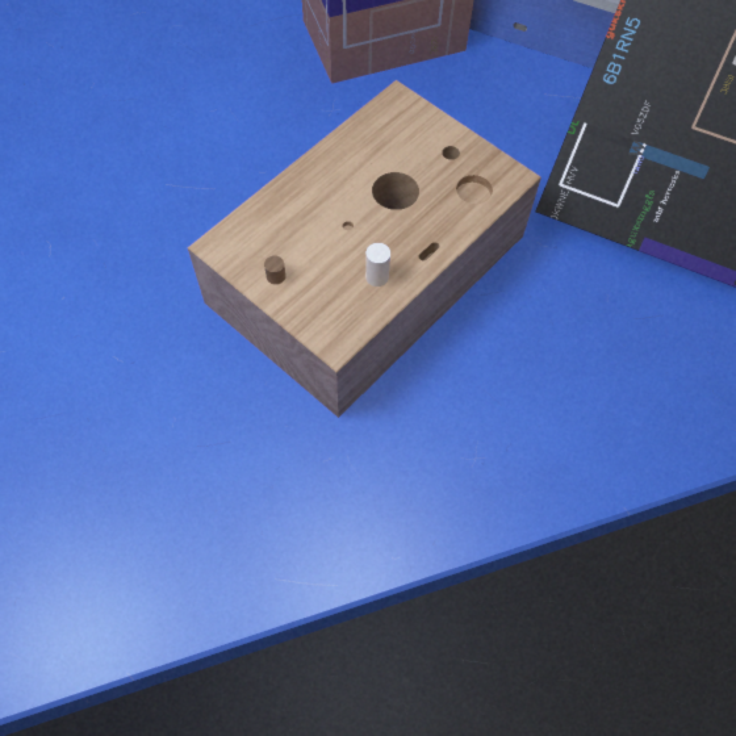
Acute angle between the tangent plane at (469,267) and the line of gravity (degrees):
0
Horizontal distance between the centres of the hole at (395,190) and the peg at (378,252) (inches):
1.9
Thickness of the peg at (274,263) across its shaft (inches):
0.3
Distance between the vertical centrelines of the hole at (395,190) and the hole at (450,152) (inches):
1.4
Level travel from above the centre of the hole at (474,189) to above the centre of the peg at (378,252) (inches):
2.7
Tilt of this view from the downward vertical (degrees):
27
